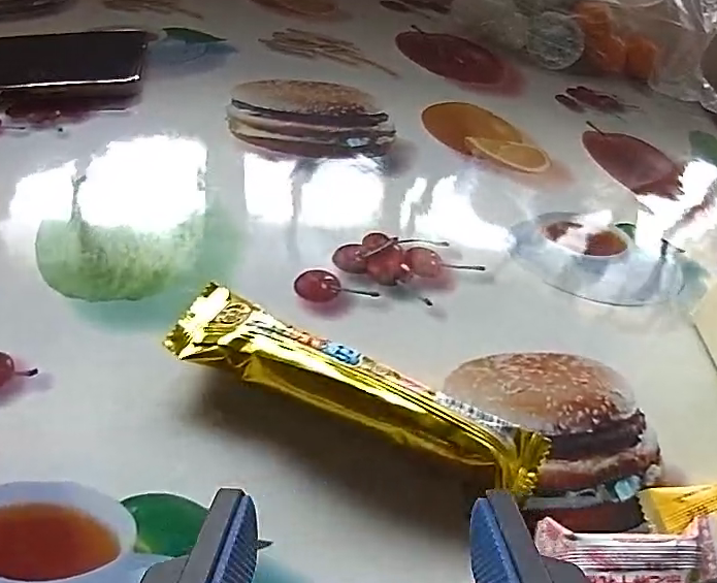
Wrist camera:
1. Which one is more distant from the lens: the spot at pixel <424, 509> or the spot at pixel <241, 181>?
spot at pixel <241, 181>
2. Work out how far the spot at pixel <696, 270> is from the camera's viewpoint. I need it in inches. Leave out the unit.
12.8
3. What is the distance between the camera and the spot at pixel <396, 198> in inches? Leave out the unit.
12.1
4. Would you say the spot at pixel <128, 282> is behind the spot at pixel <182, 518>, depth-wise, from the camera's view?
yes
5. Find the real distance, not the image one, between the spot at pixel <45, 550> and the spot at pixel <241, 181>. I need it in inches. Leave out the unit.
7.4
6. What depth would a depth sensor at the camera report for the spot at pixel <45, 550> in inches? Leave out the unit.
6.3
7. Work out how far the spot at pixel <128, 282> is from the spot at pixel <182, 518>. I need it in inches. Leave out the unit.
3.9
